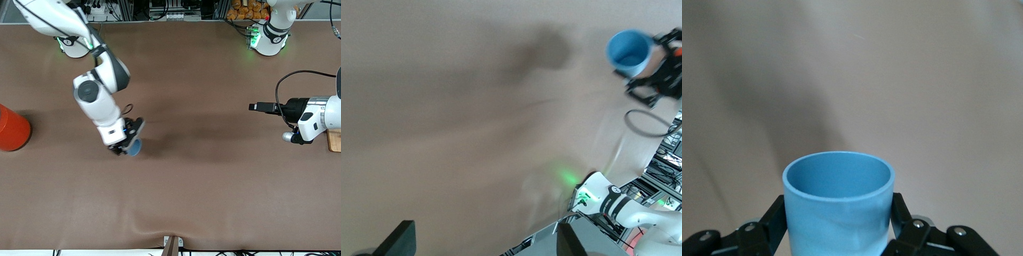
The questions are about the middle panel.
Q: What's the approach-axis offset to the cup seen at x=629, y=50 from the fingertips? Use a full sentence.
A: The forward offset of the cup seen at x=629, y=50 from the gripper's fingertips along the tool axis is 30.6 centimetres.
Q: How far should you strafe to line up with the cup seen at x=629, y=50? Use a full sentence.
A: To line the gripper up with the cup seen at x=629, y=50, it needs to move 25.0 centimetres right.
